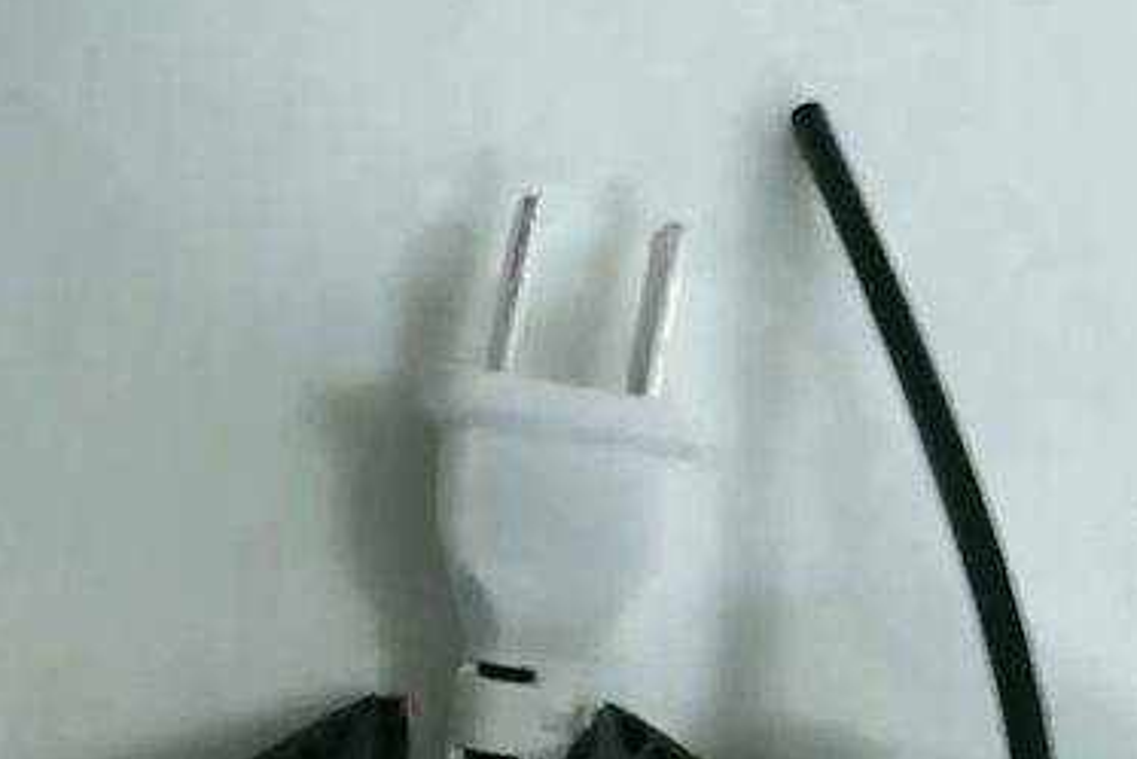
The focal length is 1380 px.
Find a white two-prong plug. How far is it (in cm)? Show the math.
Pixel: (556, 470)
Edges: (443, 521), (662, 515)
Size in the image = sqrt((662 - 443)^2 + (521 - 515)^2) = 219 px
Physical size ≈ 1.9 cm
Distance = focal length * physical size / size in the image = 1380 * 1.9 / 219 = 12.0 cm
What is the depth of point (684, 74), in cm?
12.0
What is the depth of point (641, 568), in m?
0.121
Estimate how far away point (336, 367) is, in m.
0.117
